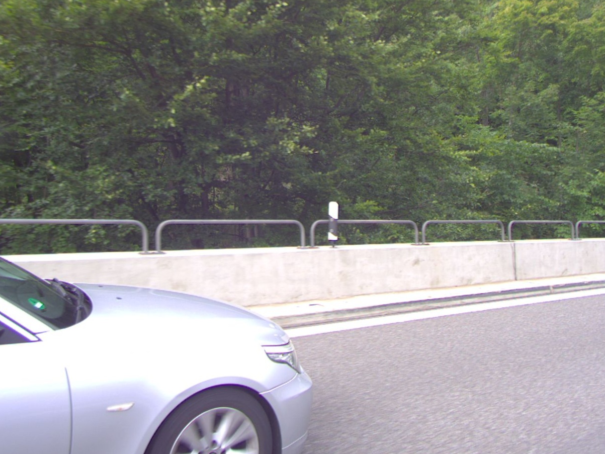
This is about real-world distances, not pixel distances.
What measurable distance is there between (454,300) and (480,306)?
0.47 meters

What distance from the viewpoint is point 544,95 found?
20.4 meters

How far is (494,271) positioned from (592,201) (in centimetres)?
1182

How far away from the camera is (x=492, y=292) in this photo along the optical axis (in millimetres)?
8457

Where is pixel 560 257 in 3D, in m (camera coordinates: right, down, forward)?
(5.34, 0.58, 10.86)

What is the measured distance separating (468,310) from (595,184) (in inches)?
621

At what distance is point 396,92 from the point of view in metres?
14.3

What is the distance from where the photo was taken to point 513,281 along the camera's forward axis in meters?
9.17

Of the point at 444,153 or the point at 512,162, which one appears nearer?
the point at 444,153

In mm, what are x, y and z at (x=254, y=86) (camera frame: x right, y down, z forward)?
(-910, -2515, 8933)

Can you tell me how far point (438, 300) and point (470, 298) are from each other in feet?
2.26

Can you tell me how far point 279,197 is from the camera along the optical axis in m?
14.6

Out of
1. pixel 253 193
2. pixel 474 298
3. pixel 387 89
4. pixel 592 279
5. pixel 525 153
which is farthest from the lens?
pixel 525 153

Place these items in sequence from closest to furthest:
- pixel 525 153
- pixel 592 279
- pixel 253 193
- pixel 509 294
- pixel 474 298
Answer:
pixel 474 298 < pixel 509 294 < pixel 592 279 < pixel 253 193 < pixel 525 153

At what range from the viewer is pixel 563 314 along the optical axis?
23.7 feet

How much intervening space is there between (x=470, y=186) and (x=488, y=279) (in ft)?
16.5

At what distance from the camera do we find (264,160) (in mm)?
9809

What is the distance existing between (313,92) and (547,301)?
265 inches

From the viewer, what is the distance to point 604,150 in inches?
898

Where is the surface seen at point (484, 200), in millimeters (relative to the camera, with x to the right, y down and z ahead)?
(7043, -1035, 19914)

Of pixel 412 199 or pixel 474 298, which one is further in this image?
pixel 412 199

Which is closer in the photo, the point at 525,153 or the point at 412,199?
the point at 412,199

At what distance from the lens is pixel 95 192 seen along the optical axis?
8.42 m
